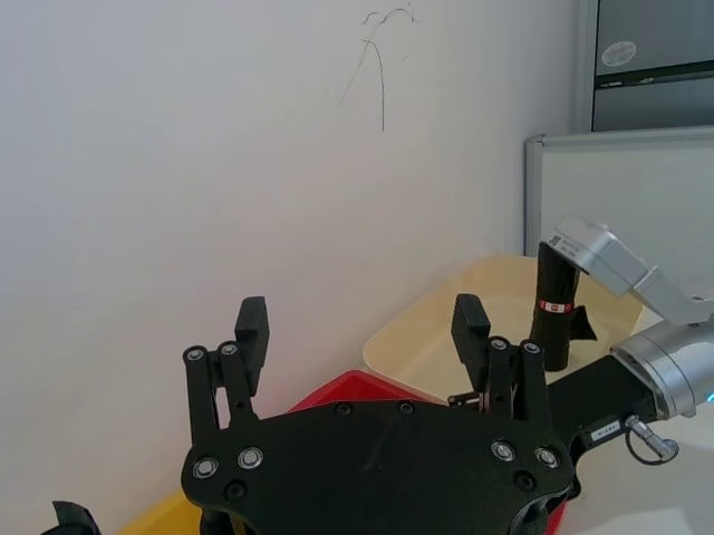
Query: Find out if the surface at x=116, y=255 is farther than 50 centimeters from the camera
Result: No.
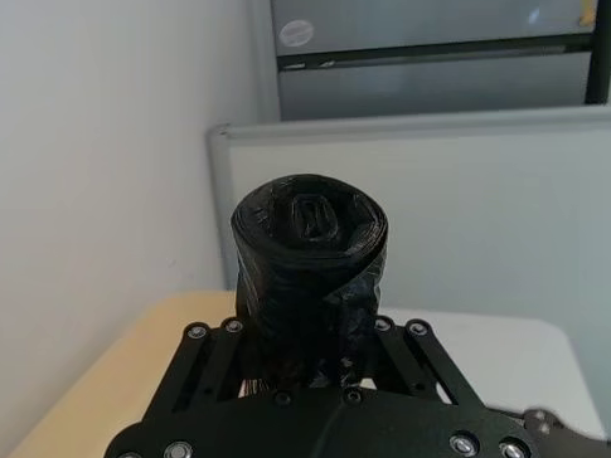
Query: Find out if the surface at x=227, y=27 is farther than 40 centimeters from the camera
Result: Yes.
